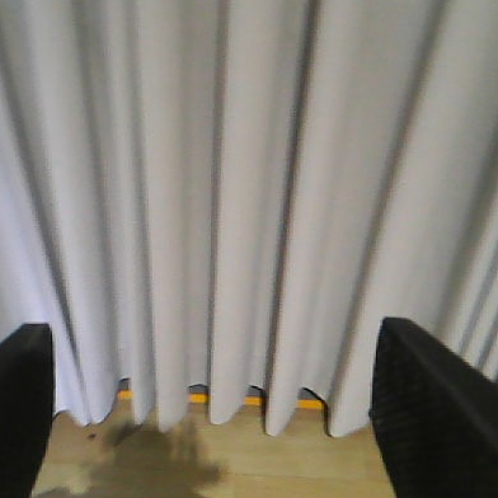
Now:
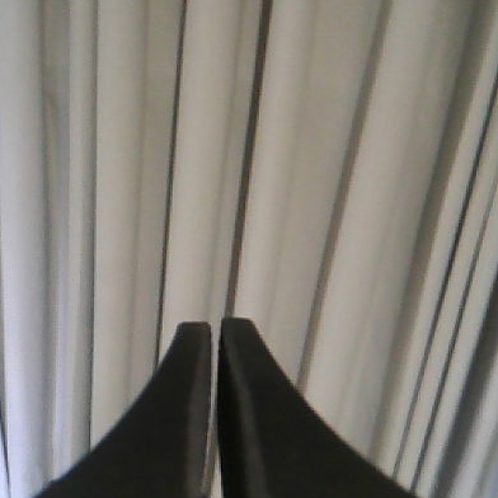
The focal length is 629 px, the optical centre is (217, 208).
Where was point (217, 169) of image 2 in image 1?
[269, 99]
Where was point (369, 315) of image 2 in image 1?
[431, 238]
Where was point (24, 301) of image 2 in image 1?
[81, 233]
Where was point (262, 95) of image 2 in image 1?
[317, 20]
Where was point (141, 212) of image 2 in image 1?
[191, 145]
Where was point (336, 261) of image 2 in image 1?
[397, 189]
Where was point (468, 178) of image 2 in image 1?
out of view
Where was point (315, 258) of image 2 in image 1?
[375, 182]
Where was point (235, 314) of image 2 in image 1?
[291, 241]
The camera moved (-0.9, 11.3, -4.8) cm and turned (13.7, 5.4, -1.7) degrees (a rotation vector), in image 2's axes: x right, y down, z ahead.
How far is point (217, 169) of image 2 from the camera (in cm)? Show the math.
Same point in image 1: (269, 99)
Lens distortion: small
Without the rotation = (269, 99) rotated by (-13.7, -5.4, 1.7) degrees = (210, 251)
Shift in y = 251 - 169 = 82 px
Pixels from centre = 251 - 208 = 43 px
Depth = (focal length × move down - pixels from centre × move ahead) / shift = (629 × 11.3 - 43 × (-4.8)) / 82 = (7107.7 - (-206.4)) / 82 = 7314.1 / 82 = 89.2 cm
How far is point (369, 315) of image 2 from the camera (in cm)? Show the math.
Same point in image 1: (431, 238)
Lens distortion: small
Without the rotation = (431, 238) rotated by (-13.7, -5.4, 1.7) degrees = (371, 396)
Shift in y = 396 - 315 = 81 px
Pixels from centre = 396 - 208 = 188 px
Depth = (focal length × move down - pixels from centre × move ahead) / shift = (629 × 11.3 - 188 × (-4.8)) / 81 = (7107.7 - (-902.4)) / 81 = 8010.1 / 81 = 98.9 cm
